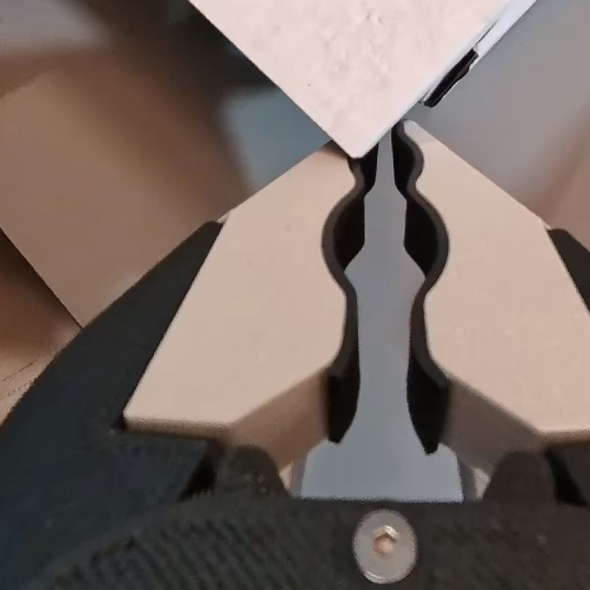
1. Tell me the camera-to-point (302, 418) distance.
7.5 centimetres
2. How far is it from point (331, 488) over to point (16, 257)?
18.0 centimetres
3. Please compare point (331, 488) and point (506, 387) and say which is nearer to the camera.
point (506, 387)
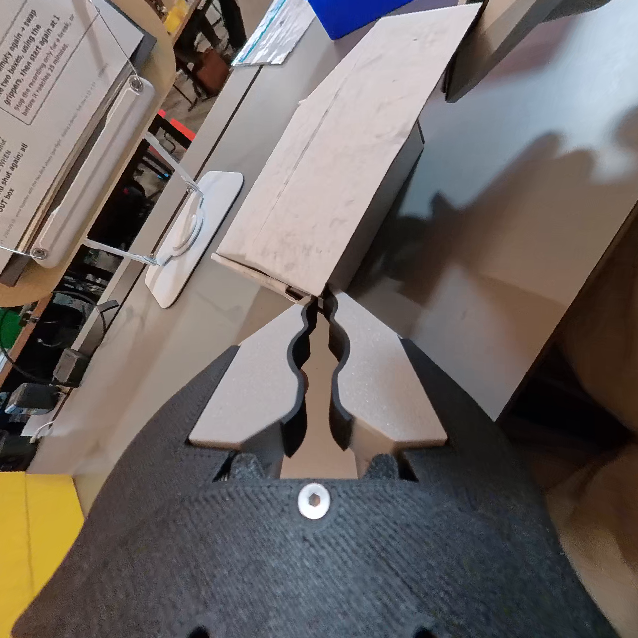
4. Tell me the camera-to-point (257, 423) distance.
6.8 centimetres
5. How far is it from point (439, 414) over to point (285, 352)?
5.0 centimetres
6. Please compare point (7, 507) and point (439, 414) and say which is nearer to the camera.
point (439, 414)
